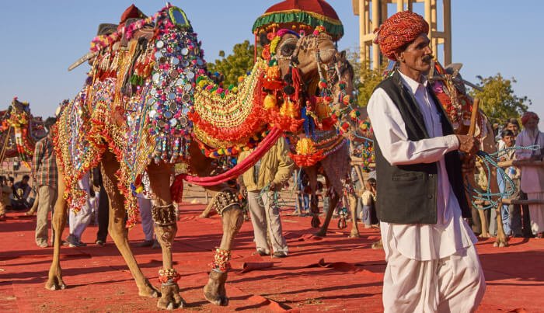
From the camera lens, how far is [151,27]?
7598mm

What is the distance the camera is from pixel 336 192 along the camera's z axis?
459 inches

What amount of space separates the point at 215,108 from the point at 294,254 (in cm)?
465

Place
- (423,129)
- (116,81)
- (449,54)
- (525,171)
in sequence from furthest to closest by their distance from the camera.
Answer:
(449,54) > (525,171) > (116,81) > (423,129)

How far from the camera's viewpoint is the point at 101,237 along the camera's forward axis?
1245cm

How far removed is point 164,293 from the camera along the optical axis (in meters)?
6.55

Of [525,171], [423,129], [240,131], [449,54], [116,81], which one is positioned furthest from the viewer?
[449,54]

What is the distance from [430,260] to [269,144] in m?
2.35

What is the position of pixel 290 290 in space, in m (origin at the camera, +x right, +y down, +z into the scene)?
(0.19, 1.42, 7.42)

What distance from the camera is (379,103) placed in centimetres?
415

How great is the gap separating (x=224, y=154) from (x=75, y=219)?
658 cm

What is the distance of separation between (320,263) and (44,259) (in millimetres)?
4215

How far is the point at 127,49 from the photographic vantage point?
7.65 metres

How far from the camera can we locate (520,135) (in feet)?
38.8

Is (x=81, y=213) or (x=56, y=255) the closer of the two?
(x=56, y=255)

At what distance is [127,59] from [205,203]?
56.0 ft

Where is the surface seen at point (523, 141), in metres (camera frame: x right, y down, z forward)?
(4.22, -0.25, 11.73)

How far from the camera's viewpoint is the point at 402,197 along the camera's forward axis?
4.07 meters

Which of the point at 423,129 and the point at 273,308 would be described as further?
the point at 273,308

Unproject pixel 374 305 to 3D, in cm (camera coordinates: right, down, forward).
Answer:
(95, 138, 648)

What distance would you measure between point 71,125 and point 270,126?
3176mm

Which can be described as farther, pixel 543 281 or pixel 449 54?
pixel 449 54

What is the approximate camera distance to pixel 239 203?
6.71 meters
